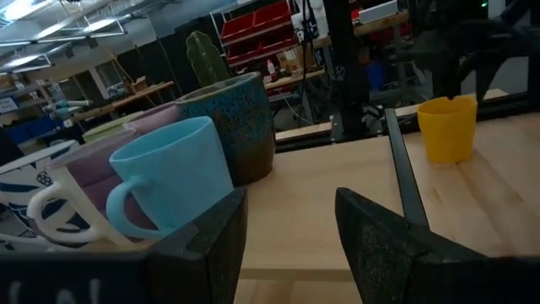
**Would the white-and-blue mug near 25,180 appear on the right or left if this photo were shown unmirrored? Return JSON.**
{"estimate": "left"}

**If the camera swivels sideways, in which direction, right or left, is the white-and-blue mug near 25,180 lost before it is ever centred? Return JSON.**
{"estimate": "right"}

